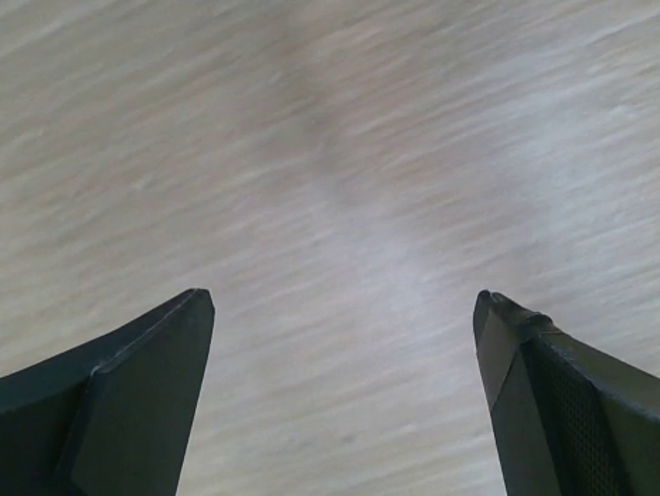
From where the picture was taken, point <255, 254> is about 313 millimetres away.
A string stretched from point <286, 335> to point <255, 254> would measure 52 millimetres.
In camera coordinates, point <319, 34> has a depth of 275 millimetres.
